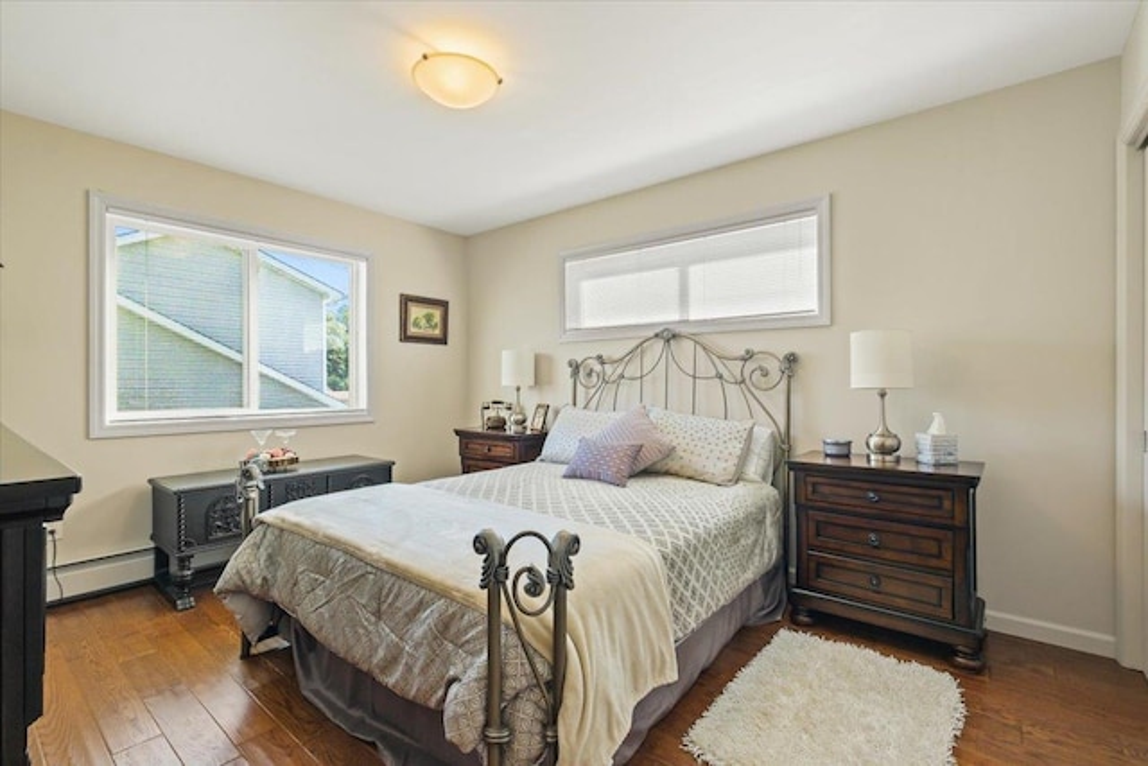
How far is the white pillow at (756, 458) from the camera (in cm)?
303.1
